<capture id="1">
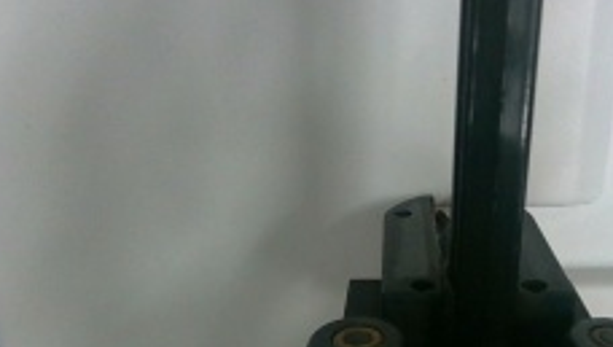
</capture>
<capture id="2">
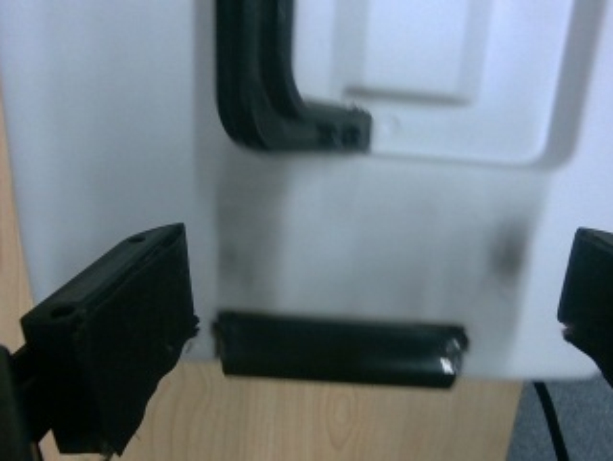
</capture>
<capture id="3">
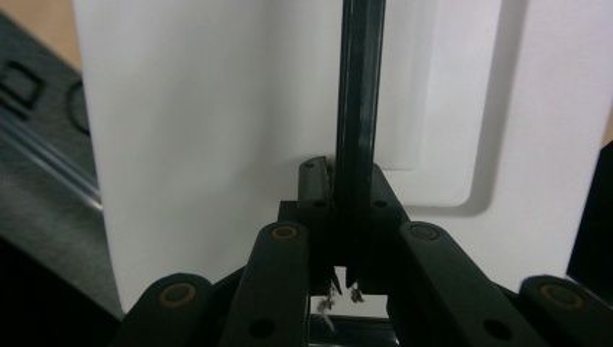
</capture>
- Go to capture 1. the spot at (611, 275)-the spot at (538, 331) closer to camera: the spot at (538, 331)
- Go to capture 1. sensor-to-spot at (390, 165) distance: 0.18m
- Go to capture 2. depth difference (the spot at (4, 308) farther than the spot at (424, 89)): 0.18m
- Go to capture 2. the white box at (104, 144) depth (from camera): 0.11m
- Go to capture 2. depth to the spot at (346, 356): 0.12m
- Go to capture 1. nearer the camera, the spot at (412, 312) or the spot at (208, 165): the spot at (412, 312)
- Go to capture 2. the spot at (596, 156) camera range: 0.10m
